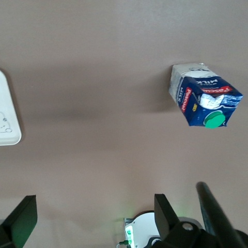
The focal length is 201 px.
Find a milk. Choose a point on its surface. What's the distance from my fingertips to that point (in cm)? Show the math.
Where the fingertips would meet: at (95, 197), depth ~ 16.4 cm
Milk: at (203, 96), depth ~ 31.3 cm
Ahead = object depth - fingertip depth = 31.3 - 16.4 = 14.9 cm
Right of the fingertips ~ 16.0 cm
Down from the fingertips ~ -10.5 cm
Total distance = sqrt(ahead**2 + right**2 + down**2) = sqrt(14.9**2 + 16.0**2 + (-10.5)**2) = 24.3 cm
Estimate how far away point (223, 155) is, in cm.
58.6
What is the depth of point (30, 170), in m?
0.631
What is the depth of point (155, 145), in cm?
57.9
